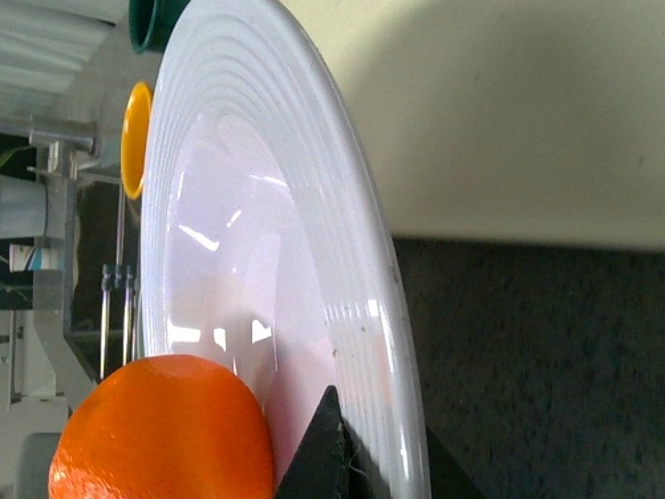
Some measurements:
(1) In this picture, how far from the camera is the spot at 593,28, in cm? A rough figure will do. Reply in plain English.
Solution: 16 cm, roughly.
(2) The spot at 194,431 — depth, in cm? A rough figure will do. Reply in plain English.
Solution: Approximately 14 cm.
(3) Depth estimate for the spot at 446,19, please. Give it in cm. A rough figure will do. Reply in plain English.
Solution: It's about 21 cm away.
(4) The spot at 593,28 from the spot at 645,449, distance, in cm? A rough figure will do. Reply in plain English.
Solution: Just about 12 cm.
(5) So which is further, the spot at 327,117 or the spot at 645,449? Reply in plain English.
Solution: The spot at 645,449 sits farther back.
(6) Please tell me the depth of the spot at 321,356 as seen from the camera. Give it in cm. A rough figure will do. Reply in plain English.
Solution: Maybe 14 cm.
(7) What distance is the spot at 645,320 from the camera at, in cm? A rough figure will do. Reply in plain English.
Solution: The depth is 15 cm.
